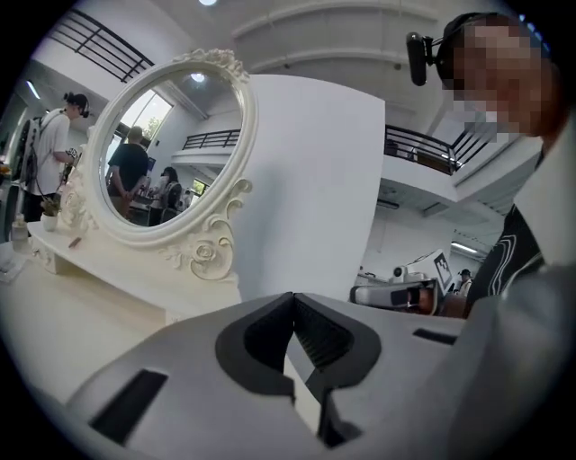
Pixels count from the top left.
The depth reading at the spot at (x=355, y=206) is twenty-two inches.
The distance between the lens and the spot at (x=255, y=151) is thirty-one inches.
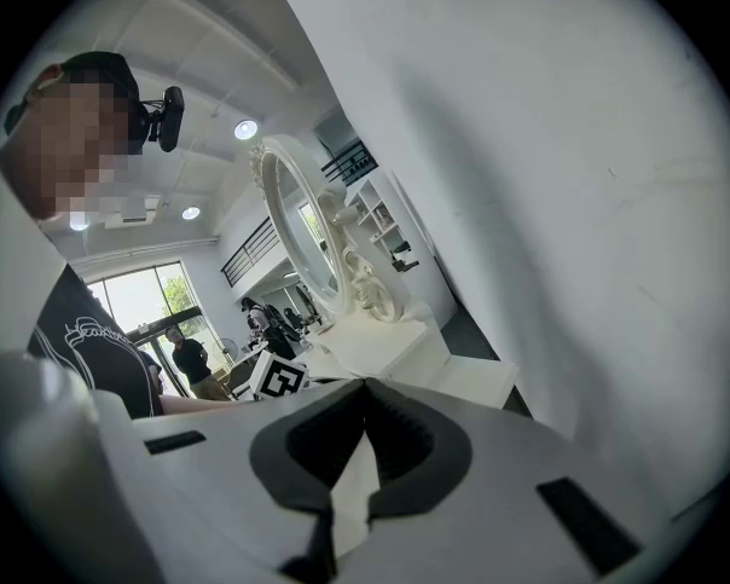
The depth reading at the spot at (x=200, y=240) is one hundred eighty-four inches.
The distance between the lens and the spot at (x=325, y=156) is one hundred fifty inches.
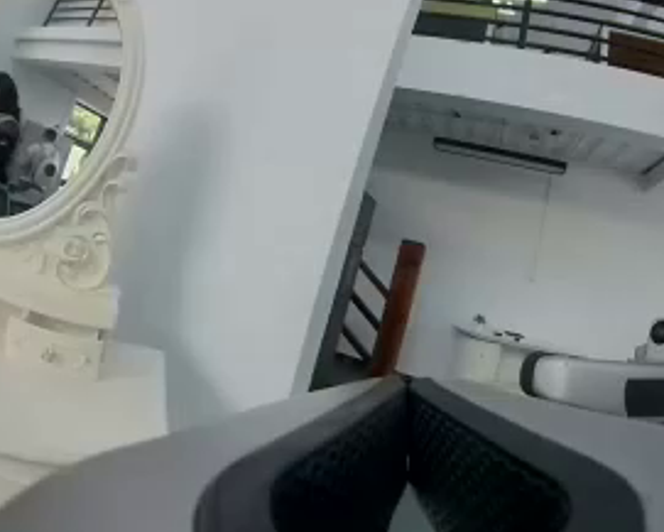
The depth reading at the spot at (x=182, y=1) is forty-eight inches.
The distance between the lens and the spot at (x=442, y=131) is one hundred thirty-three inches.
